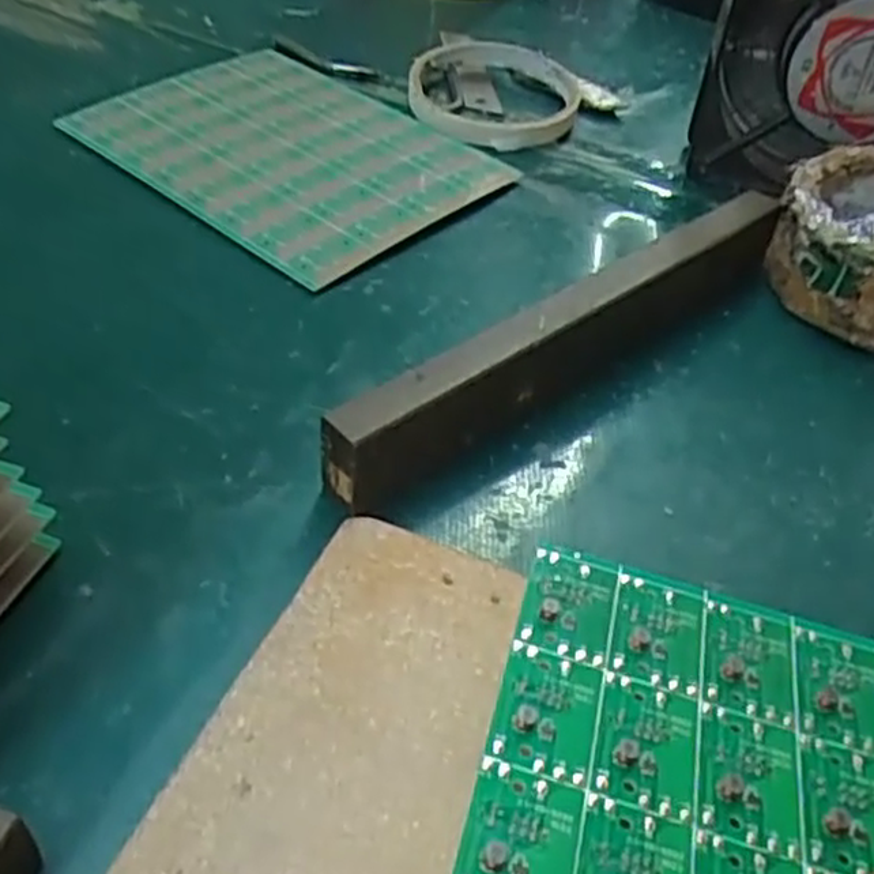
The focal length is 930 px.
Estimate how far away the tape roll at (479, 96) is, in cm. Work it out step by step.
Edge pixels: (408, 69), (578, 111)
Physical size: about 8.7 cm
Size in the image = sqrt((578 - 408)^2 + (111 - 69)^2) = 175 px
Distance from the camera = focal length * physical size / size in the image = 930 * 8.7 / 175 = 46.2 cm
